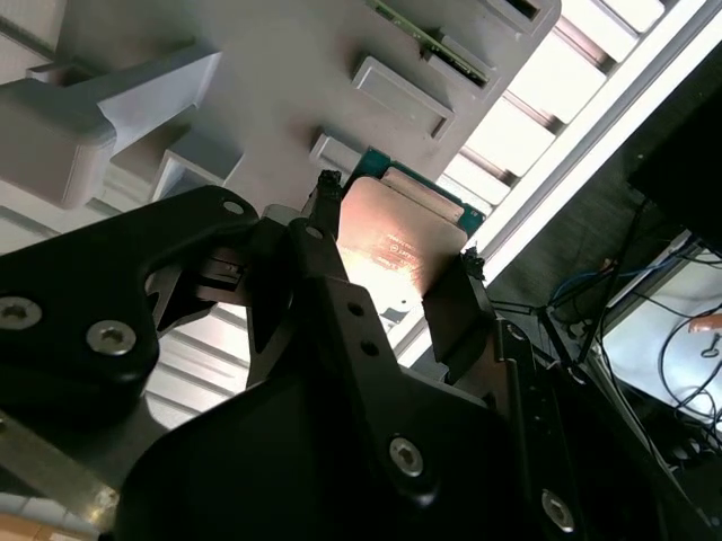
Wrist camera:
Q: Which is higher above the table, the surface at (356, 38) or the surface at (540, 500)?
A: surface at (540, 500)
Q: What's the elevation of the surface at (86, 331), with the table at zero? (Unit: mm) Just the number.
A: 216
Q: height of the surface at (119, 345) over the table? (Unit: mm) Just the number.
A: 216
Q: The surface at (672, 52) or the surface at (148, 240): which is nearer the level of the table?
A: surface at (672, 52)
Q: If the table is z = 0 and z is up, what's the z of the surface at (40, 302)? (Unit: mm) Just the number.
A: 213
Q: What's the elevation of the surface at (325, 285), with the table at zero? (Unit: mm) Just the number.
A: 193
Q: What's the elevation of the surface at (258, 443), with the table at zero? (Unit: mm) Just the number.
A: 225
